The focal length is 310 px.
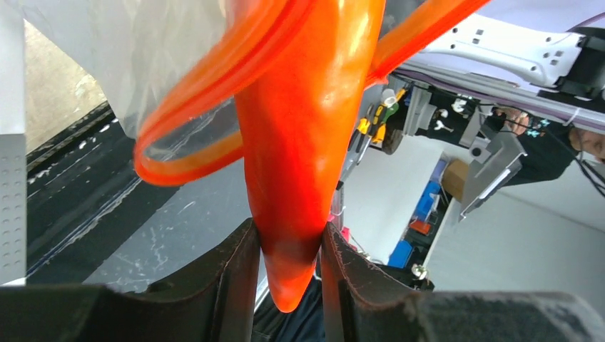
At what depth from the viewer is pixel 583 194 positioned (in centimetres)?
276.1

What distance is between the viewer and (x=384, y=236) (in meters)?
2.242

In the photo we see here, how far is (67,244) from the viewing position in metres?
0.257

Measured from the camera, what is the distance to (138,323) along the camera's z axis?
0.042 m

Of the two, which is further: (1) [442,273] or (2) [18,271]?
(1) [442,273]

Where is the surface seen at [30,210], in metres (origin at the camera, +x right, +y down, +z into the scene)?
(-0.204, 0.028, 0.225)

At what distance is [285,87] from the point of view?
7.8 cm

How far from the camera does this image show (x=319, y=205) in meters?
0.113

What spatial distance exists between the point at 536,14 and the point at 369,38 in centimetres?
66.8

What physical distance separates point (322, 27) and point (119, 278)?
35.4 centimetres

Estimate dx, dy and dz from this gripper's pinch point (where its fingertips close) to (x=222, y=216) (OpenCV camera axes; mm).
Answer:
(-114, 40, 294)

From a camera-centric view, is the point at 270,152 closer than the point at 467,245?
Yes

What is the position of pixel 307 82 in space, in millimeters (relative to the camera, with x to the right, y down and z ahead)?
(0, -23, 77)

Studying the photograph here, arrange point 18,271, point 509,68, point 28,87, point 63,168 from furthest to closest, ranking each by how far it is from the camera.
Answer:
point 509,68 → point 63,168 → point 28,87 → point 18,271

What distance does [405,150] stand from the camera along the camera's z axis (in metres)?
2.685

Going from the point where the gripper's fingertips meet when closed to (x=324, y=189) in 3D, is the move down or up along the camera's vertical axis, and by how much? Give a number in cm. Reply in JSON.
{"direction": "up", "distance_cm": 1.8}

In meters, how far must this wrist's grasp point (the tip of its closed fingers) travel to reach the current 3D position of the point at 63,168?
0.201

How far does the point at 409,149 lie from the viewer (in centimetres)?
270.6

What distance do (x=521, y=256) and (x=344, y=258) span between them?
345.2 cm

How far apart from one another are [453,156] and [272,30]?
3.294 metres

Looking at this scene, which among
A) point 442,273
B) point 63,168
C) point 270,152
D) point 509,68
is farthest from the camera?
point 442,273

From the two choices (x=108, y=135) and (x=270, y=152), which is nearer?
(x=270, y=152)

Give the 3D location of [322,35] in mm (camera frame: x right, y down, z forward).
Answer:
(4, -31, 69)

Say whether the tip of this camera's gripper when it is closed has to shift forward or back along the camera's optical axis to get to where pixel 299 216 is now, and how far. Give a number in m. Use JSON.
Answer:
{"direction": "back", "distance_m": 0.034}

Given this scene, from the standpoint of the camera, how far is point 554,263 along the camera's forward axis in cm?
277.7

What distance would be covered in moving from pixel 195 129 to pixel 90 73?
0.116 metres

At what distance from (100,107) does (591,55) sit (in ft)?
1.697
